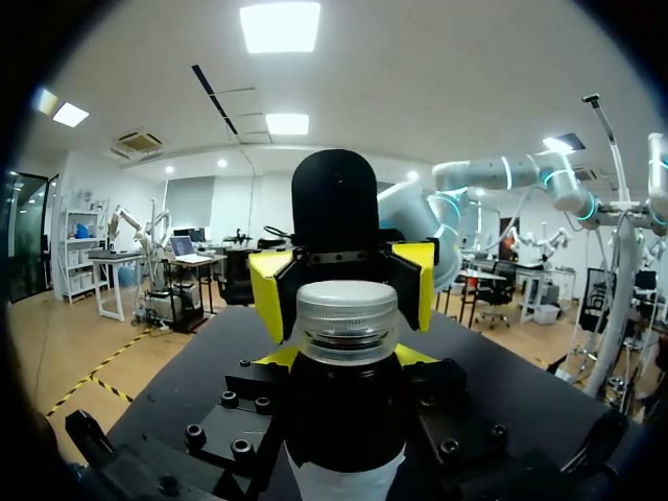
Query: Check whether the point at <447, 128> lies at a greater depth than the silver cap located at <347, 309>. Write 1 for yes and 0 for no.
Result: 1
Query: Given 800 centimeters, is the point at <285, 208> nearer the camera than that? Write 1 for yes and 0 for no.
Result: 1
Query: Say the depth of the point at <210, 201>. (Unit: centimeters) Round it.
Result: Estimated at 342 centimeters.
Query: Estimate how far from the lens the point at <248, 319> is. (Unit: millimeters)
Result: The camera is 513 millimeters from the point at <248, 319>.
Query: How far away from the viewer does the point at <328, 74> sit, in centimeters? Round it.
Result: Its depth is about 138 centimeters.
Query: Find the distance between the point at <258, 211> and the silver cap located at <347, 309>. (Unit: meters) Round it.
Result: About 3.95 meters, straight-line.
